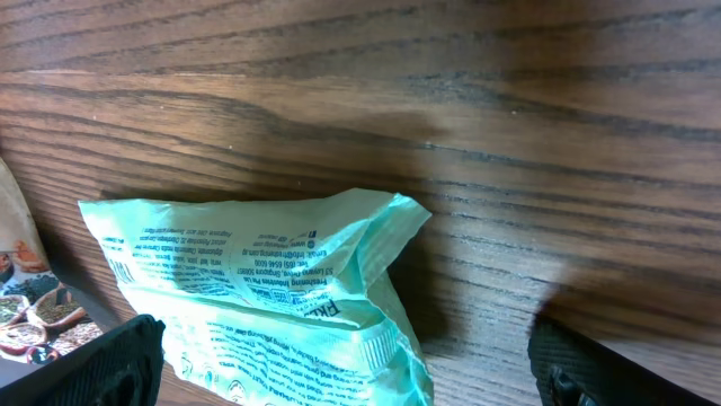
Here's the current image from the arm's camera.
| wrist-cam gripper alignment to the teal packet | 2.2 cm left, 2.1 cm up. |
